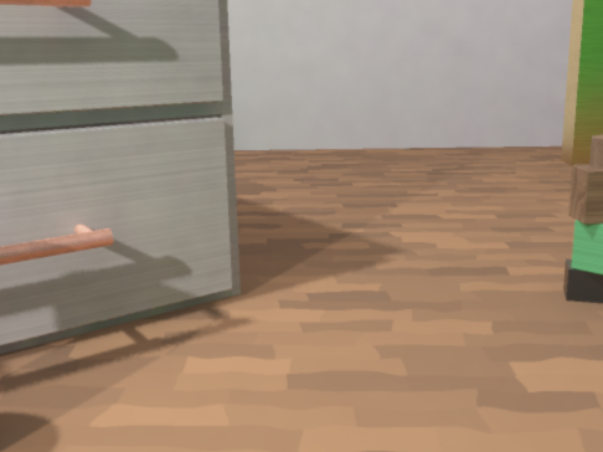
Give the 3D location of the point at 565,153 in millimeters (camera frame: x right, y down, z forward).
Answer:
(457, -126, 1142)

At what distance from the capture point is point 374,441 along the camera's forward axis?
33.4cm

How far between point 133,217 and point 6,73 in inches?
4.89

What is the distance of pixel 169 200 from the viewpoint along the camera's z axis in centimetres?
47.7

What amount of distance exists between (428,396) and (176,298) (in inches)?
8.24

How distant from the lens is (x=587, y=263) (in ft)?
1.642

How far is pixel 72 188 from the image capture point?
1.427ft

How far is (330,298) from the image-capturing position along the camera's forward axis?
0.529 m

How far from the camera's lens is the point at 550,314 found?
19.21 inches

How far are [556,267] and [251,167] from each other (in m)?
0.672

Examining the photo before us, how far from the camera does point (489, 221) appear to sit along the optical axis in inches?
29.83

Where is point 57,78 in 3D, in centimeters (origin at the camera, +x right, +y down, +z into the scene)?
(-15.5, -9.3, 41.6)

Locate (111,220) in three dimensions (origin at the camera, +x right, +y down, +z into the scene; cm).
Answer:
(-13.1, -0.4, 45.5)

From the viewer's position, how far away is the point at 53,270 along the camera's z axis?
439 mm

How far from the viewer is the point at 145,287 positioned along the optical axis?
18.89 inches
